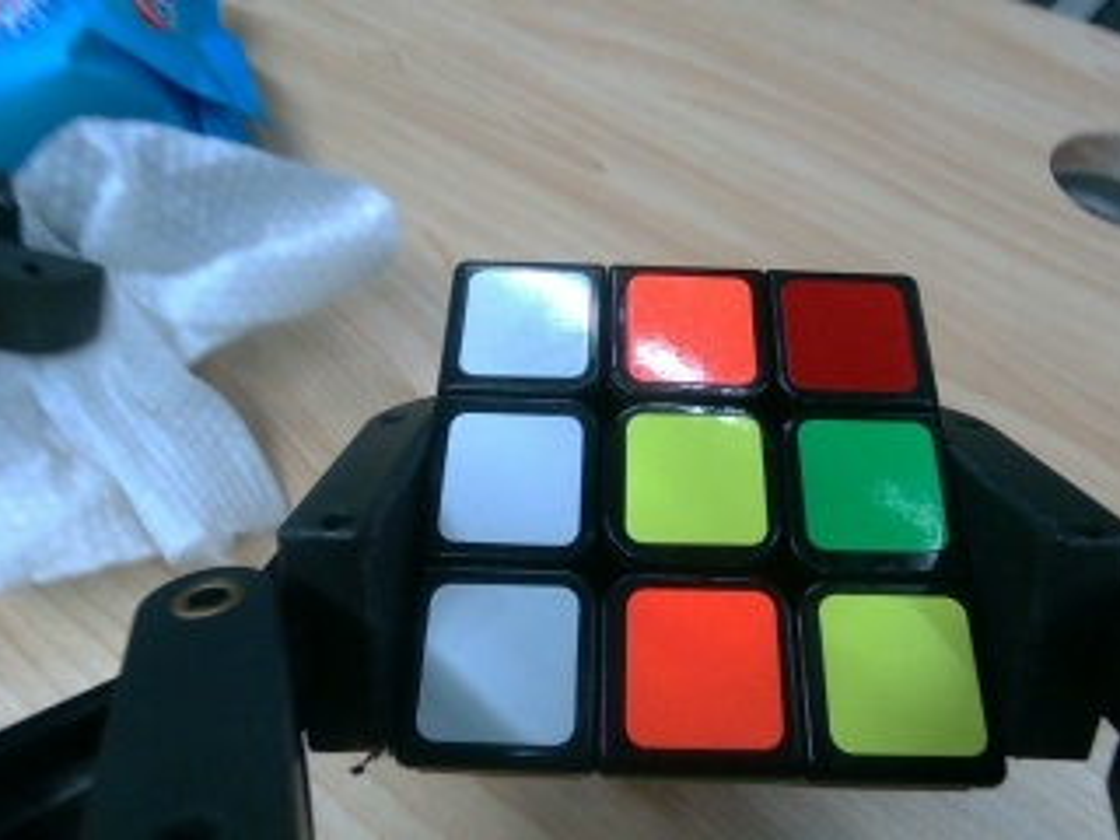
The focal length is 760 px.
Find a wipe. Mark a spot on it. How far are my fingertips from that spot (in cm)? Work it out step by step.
Where the fingertips would meet: pixel (654, 463), depth ≈ 11.2 cm
Wipe: pixel (68, 463), depth ≈ 17.3 cm
Ahead = object depth − fingertip depth = 17.3 − 11.2 = 6.1 cm
Right of the fingertips ≈ -13.0 cm
Down from the fingertips ≈ 0.4 cm
Straight-line distance = √(ahead² + right² + down²) = √(6.1² + (-13.0)² + 0.4²) = 14.4 cm
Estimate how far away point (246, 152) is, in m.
0.166
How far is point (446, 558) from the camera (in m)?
0.080
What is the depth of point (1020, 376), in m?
0.206
